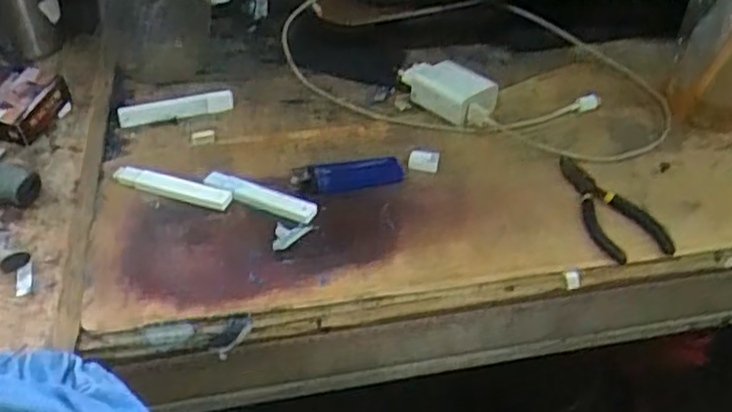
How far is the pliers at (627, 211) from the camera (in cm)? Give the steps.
Opposite edges: (559, 165), (675, 252)
Real span parallel to the image plane ≈ 10.4 cm
Span in the image = √((675 - 559)² + (252 - 165)²) = 145 px
Focal length ≈ 710 px
Distance = focal length × real span / span in the image = 710 × 10.4 / 145 = 50.9 cm
